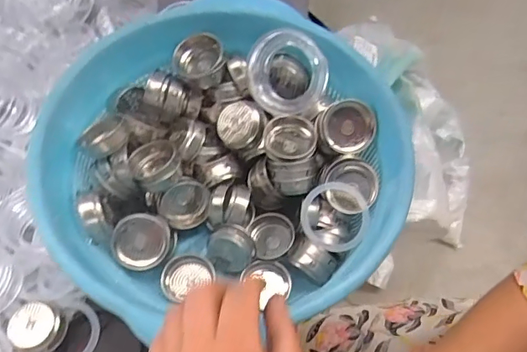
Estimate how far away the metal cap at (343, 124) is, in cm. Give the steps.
Edge pixels: (316, 128), (377, 128)
Physical size ≈ 5.4 cm
Size in the image = 377 - 316 = 61 px
Focal length ≈ 470 px
Distance = focal length * physical size / size in the image = 470 * 5.4 / 61 = 41.6 cm
